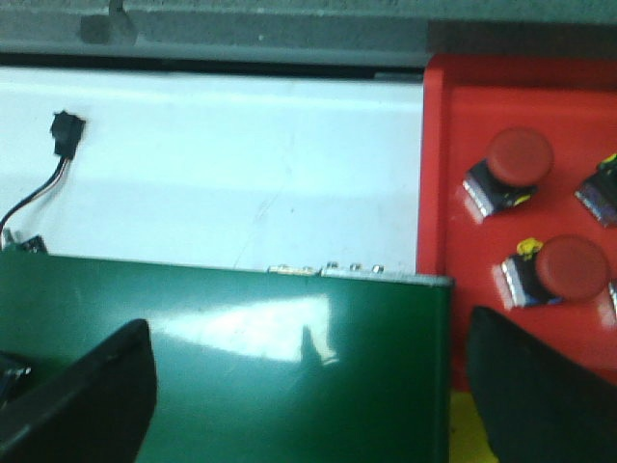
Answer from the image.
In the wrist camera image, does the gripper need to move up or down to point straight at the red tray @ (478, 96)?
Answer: up
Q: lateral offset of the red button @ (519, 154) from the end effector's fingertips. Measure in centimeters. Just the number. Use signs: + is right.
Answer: 13
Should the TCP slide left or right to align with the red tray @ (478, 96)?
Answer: right
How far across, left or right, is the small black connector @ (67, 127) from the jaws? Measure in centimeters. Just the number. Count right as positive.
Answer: -20
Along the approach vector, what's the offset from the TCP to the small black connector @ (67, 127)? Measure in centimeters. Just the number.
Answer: 31
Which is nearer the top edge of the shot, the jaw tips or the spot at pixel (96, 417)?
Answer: the jaw tips
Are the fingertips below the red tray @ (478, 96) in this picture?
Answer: yes
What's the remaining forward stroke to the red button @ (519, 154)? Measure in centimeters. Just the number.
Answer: 18
